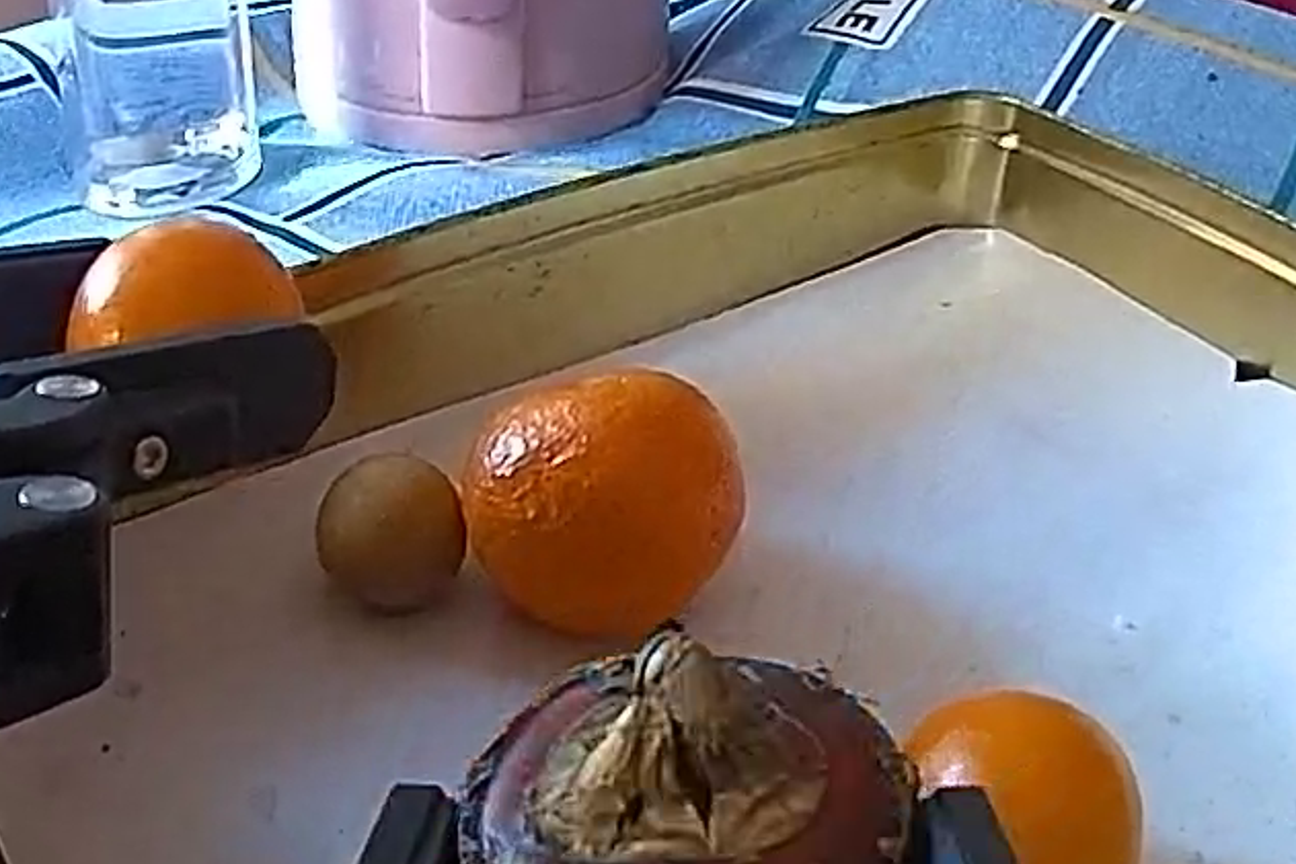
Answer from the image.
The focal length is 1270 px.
In the picture, would the smaller orange near 1046,797 be moved right or left to get to the small brown fruit near 393,534?
(1) left
(2) right
1
To head to the small brown fruit near 393,534, should the smaller orange near 1046,797 move down or up in the image?
(1) up
(2) down
1
Would a finger opening of 5.6 cm be too small for the small brown fruit near 393,534?
(1) No
(2) Yes
1
